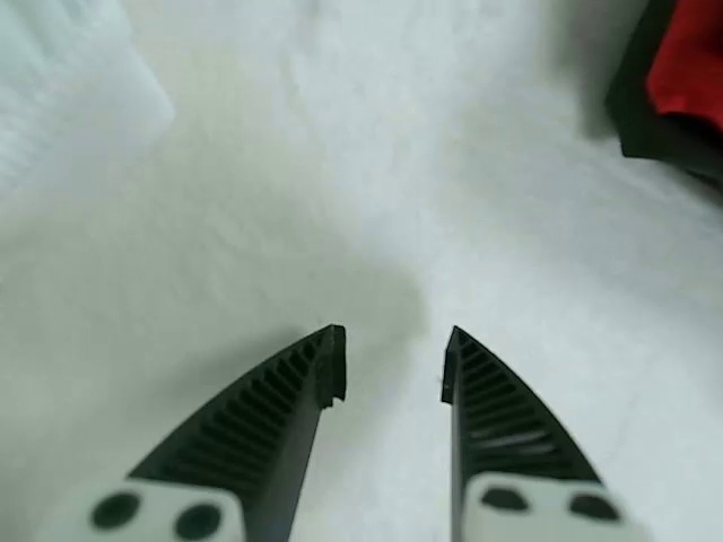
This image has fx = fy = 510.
The point at (111, 216) from the point at (670, 419), distance? [cm]
16.0cm
Could you tell me how far apart the point at (145, 347) and the point at (301, 513) really are? [cm]
5.8cm
dist the point at (136, 516) to the point at (346, 400)? [cm]
7.0cm
Given the point at (670, 419) and the point at (145, 347), return the one farther from the camera.
The point at (670, 419)
How far back is the point at (305, 420) relative to the point at (136, 516), as seen by the camera? [cm]
3.7cm
What's the distance from my viewpoint to the point at (111, 216)? [cm]
12.4cm
Would the point at (346, 400) be more than 8cm from the camera in this shot? (yes/no)
Yes
The point at (301, 513) is how far from the camera? [cm]
13.2cm
